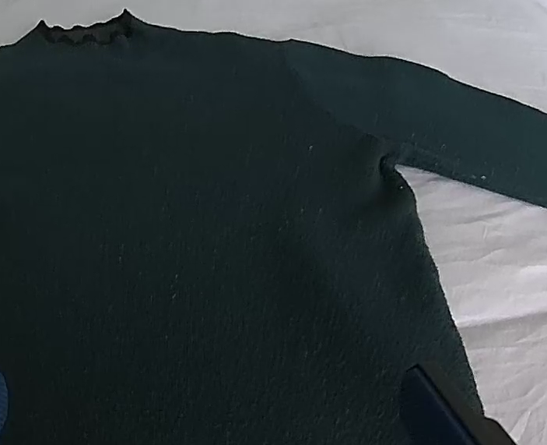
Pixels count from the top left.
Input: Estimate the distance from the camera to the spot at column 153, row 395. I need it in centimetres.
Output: around 18.7 centimetres
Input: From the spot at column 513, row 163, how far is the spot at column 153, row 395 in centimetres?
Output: around 28.9 centimetres
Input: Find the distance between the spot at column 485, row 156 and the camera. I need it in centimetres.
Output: around 32.0 centimetres
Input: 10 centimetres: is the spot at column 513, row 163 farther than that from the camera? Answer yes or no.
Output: yes
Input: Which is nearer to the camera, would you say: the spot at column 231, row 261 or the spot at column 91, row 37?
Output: the spot at column 231, row 261
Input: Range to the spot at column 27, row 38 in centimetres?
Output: around 39.7 centimetres
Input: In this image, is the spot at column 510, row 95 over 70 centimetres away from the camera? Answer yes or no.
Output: no
